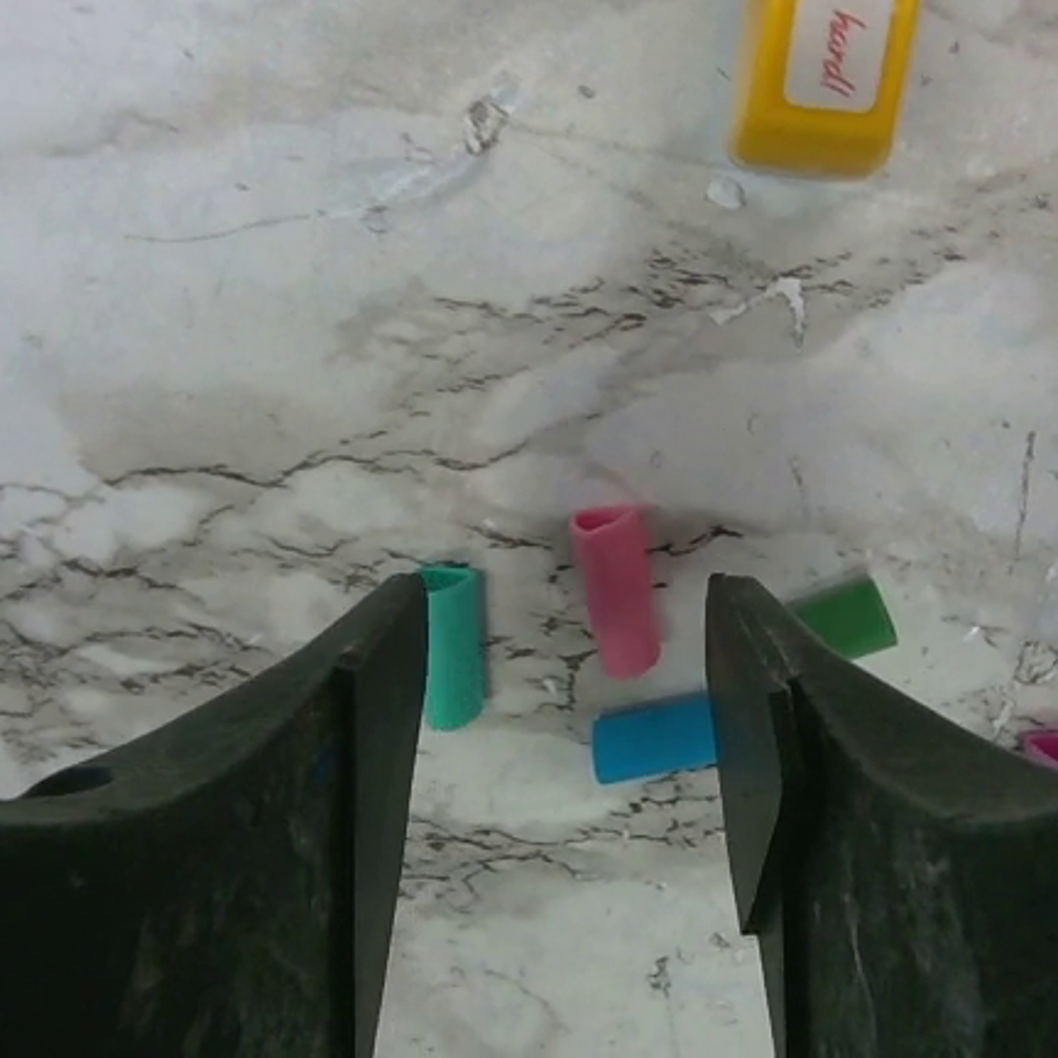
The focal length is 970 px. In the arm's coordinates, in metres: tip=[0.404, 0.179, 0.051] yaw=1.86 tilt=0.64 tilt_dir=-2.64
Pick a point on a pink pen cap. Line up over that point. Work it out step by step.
Pink pen cap: at (603, 532)
Spot straight below the gripper: (594, 538)
Error right in the image ≈ 0.002 m
Error up in the image ≈ 0.001 m
Image right, in the arm's axes = (cos(yaw), sin(yaw)) = (cos(1.86), sin(1.86)) = (-0.285, 0.958)
Image up, in the arm's axes = (-sin(yaw), cos(yaw)) = (-0.958, -0.285)
Move = error right × image right + error up × image up = 0.002 × (-0.285, 0.958) + 0.001 × (-0.958, -0.285) = (-0.002, 0.002) m
Target = tip + move = (0.404, 0.179) + (-0.002, 0.002) = (0.402, 0.181) m
Length of the move = √((-0.002)² + 0.002²) = 0.003 m
Lined up already (within 0.02 m)? 0.003 < 0.02, so yes
